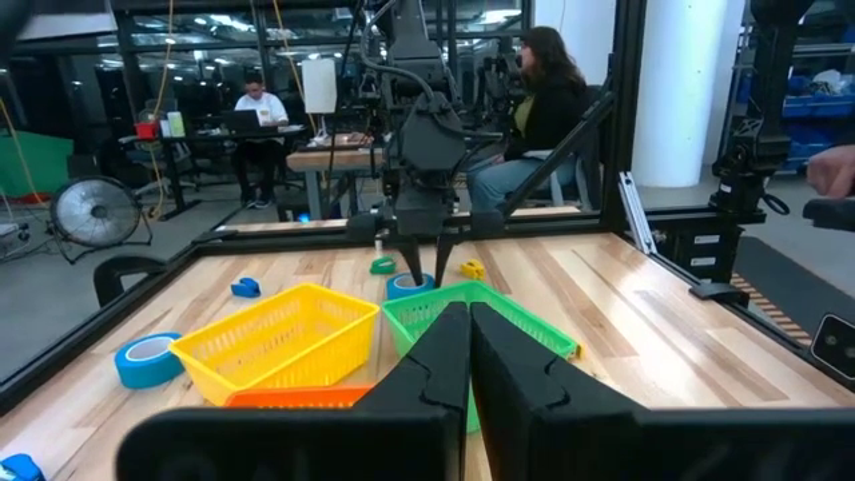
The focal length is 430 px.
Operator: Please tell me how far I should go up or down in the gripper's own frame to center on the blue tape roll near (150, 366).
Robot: down by 18.7 centimeters
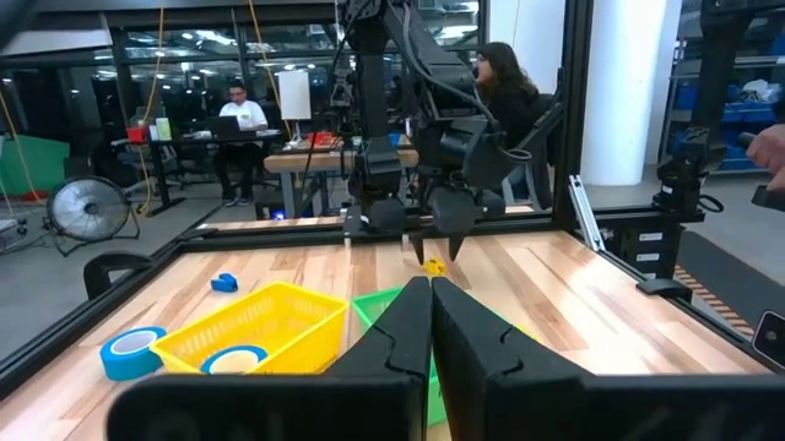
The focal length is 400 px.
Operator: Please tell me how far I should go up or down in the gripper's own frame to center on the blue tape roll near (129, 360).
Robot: down by 20.4 centimeters
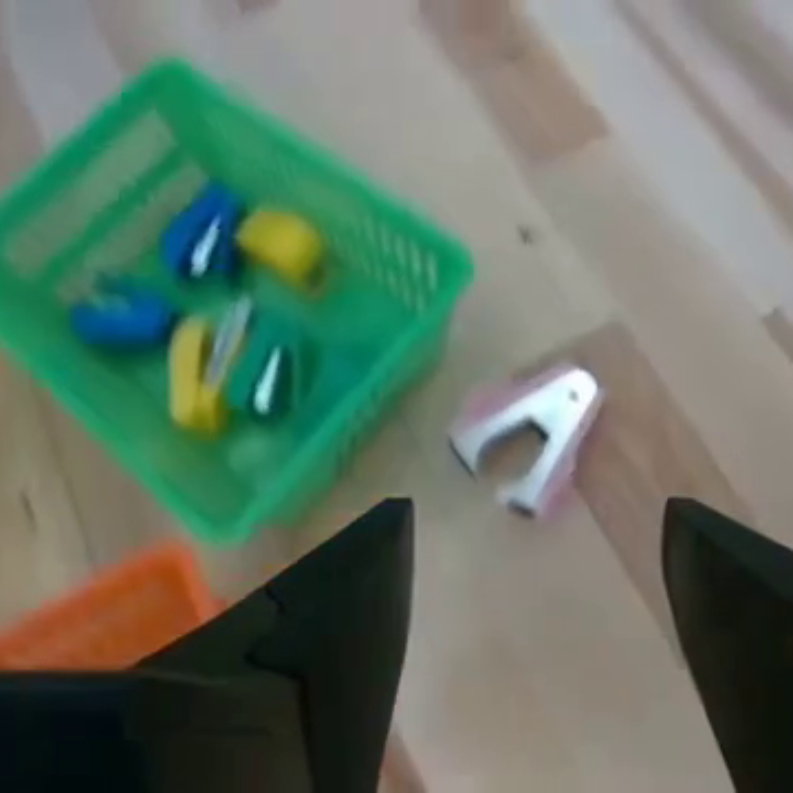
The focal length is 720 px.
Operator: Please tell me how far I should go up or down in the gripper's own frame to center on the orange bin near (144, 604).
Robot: down by 6.7 centimeters
